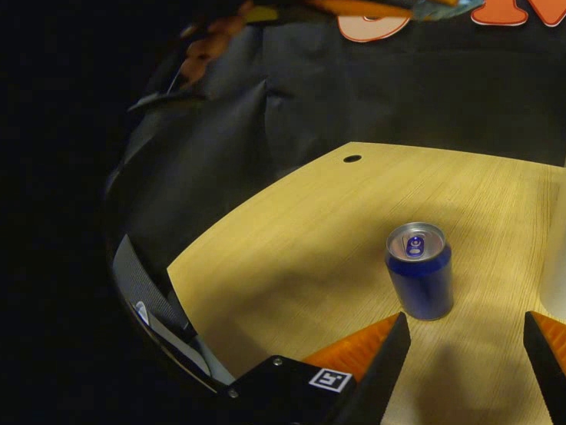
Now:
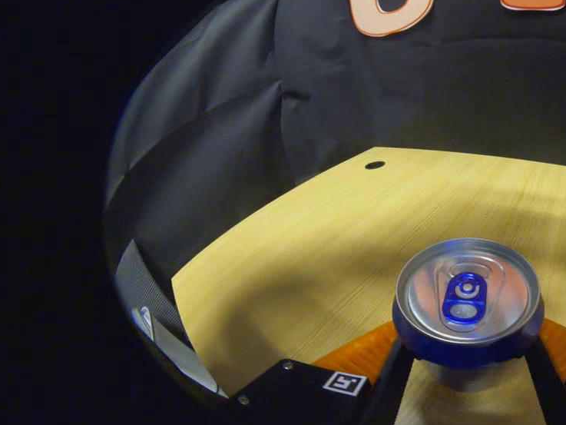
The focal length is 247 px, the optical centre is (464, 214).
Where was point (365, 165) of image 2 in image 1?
[344, 159]
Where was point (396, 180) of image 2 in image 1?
[370, 173]
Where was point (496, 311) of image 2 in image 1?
[440, 246]
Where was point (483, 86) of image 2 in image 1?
[449, 91]
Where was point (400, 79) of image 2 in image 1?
[377, 82]
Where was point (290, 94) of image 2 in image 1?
[275, 93]
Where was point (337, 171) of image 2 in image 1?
[317, 164]
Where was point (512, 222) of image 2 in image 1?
[468, 208]
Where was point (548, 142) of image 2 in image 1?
[505, 140]
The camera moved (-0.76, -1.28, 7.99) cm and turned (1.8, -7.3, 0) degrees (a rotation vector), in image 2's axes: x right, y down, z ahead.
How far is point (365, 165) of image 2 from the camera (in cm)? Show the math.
Match in image 1: (344, 159)
Lens distortion: too large to triangulate
Estimated depth ~ 60.5 cm
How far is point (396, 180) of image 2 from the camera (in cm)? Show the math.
Match in image 1: (370, 173)
Lens distortion: too large to triangulate
Estimated depth ~ 51.3 cm
